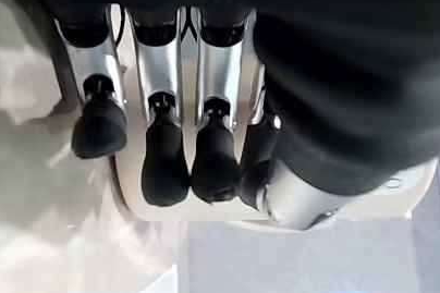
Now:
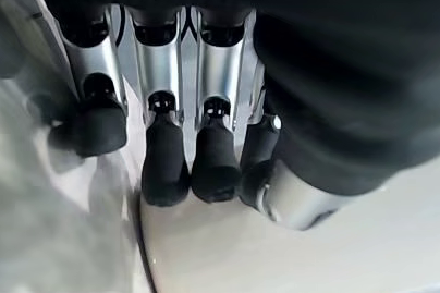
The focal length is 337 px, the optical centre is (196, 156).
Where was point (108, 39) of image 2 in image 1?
on the gripper
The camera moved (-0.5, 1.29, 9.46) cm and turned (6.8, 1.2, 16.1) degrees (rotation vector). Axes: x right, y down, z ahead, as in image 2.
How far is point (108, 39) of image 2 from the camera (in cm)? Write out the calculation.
Same point in image 1: it moves with the camera, so can't triangulate
Depth by eye ≈ 11.1 cm
